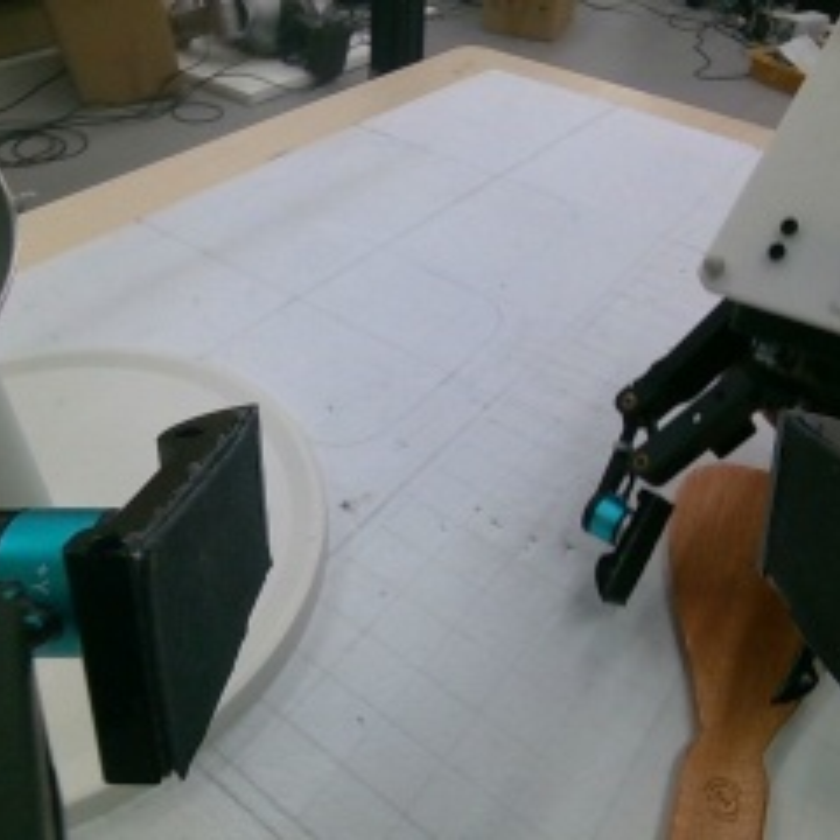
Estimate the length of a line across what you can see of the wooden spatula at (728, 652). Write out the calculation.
Actual span ≈ 3.9 cm
Opposite edges: (685, 653), (797, 651)
Span in the image = sqrt((797 - 685)^2 + (653 - 651)^2) = 112 px
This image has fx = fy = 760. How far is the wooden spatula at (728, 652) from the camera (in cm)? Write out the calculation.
Distance = focal length * actual span / span in the image = 760 * 3.9 / 112 = 26.5 cm
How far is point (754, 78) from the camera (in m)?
2.767
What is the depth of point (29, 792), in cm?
4.7
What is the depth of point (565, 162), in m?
0.556
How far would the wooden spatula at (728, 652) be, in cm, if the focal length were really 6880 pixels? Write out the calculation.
Distance = focal length * actual span / span in the image = 6880 * 3.9 / 112 = 239.6 cm
